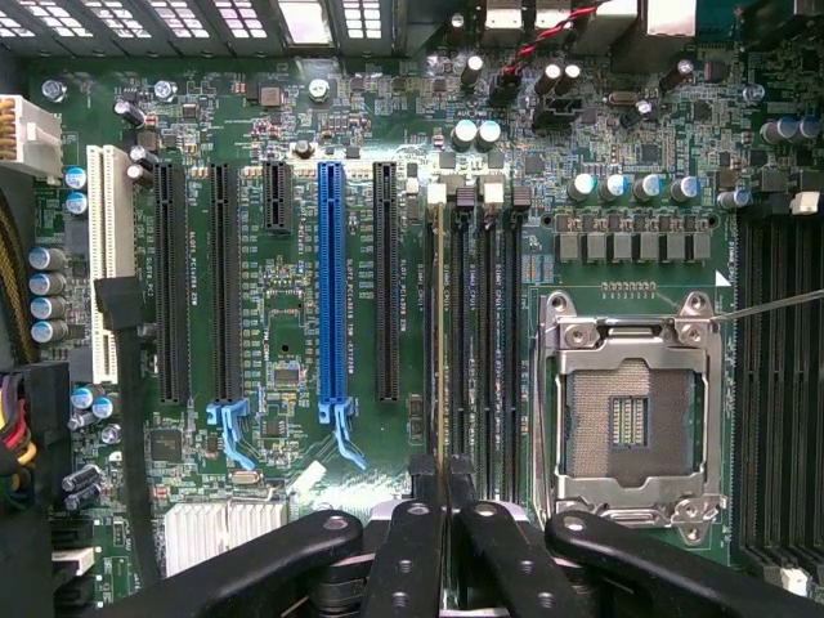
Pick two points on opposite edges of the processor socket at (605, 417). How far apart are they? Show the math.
Actual span: about 7.7 cm
Edges: (533, 417), (721, 417)
Span in pixels = 721 - 533 = 188 px
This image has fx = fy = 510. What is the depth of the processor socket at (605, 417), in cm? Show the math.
Depth = focal length * actual span / span in pixels = 510 * 7.7 / 188 = 20.9 cm
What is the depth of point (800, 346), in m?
0.203
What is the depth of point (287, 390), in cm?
20.0
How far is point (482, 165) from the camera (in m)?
0.199
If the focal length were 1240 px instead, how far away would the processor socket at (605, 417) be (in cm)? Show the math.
Depth = focal length * actual span / span in pixels = 1240 * 7.7 / 188 = 50.8 cm
